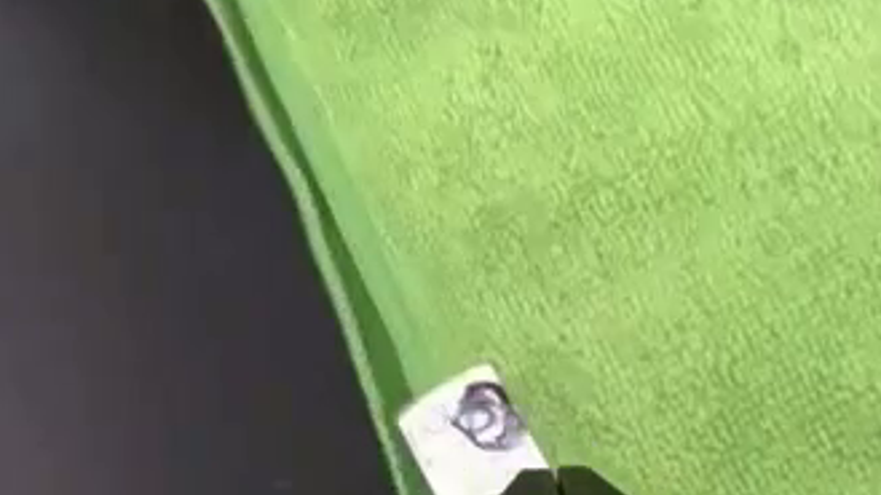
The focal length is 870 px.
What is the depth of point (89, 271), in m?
0.190
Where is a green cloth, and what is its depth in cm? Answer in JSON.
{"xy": [812, 153], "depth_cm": 15.0}
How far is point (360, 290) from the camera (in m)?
0.170
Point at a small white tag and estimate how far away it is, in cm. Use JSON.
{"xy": [467, 432], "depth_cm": 15.9}
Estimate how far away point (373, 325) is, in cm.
16.9
